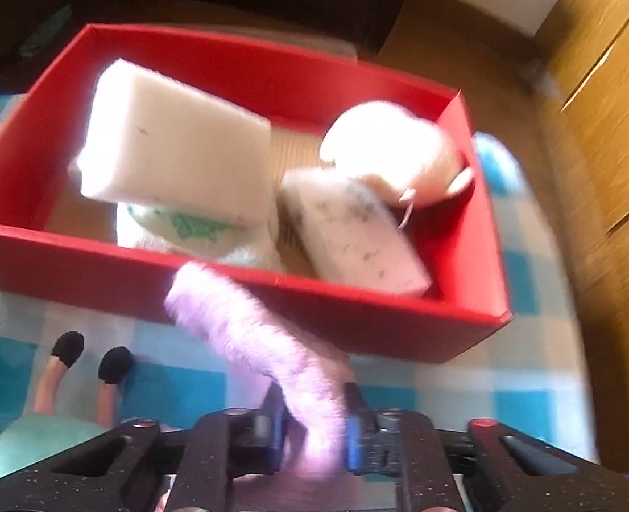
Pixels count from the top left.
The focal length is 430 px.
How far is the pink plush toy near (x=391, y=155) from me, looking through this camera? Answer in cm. around 23.6 cm
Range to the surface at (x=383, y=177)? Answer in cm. around 23.6 cm
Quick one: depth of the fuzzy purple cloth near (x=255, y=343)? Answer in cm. around 13.2 cm
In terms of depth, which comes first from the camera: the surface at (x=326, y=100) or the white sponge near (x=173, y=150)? the white sponge near (x=173, y=150)
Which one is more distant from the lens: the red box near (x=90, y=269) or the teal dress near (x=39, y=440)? the red box
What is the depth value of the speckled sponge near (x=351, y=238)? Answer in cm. around 24.8 cm
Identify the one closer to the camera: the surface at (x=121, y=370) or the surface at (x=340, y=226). the surface at (x=121, y=370)
